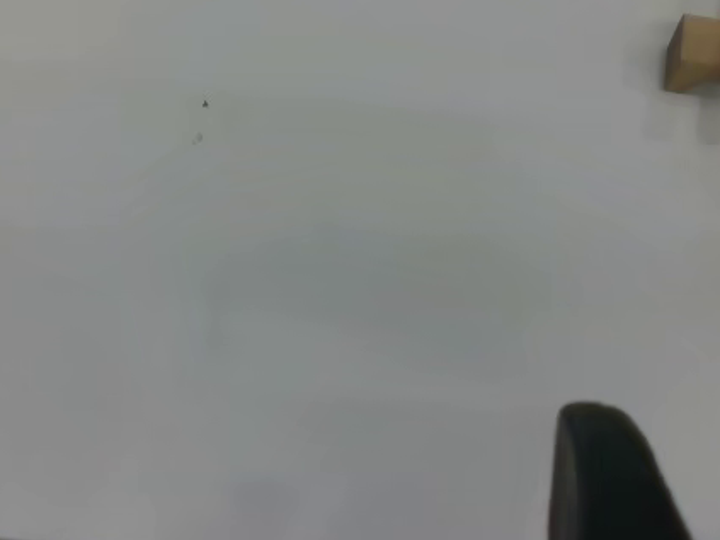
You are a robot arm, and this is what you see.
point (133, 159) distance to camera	54.3cm
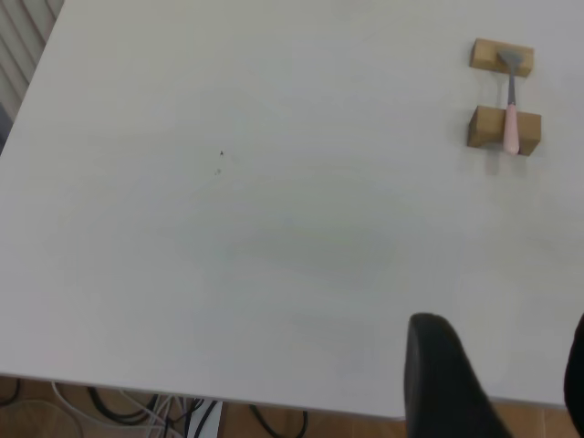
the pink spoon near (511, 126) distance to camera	52.6cm
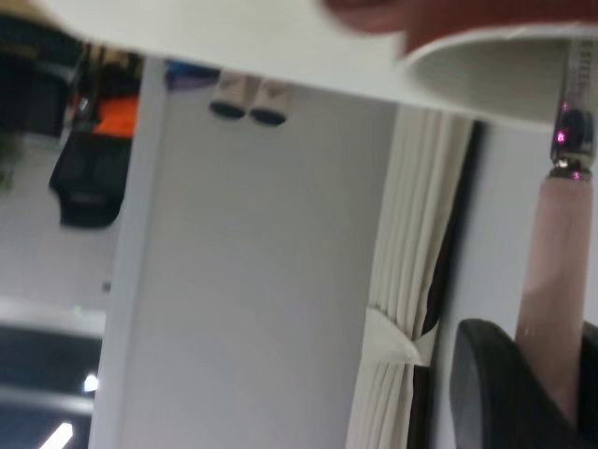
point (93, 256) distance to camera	345.3cm
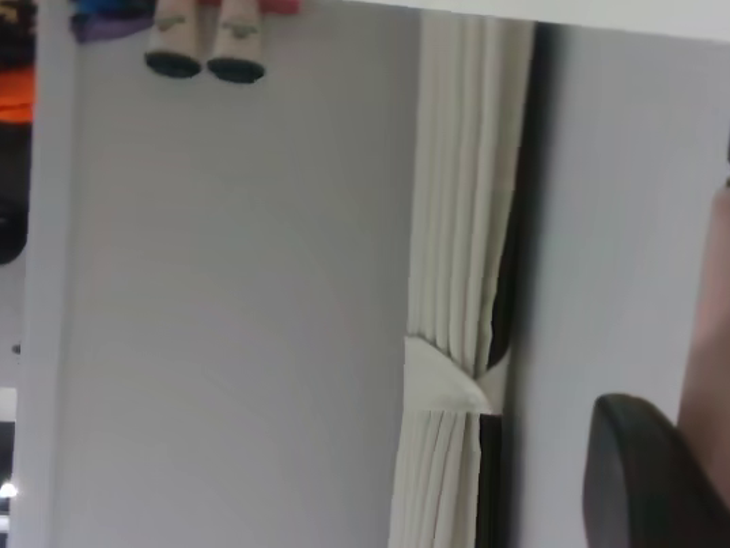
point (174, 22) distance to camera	127.5cm
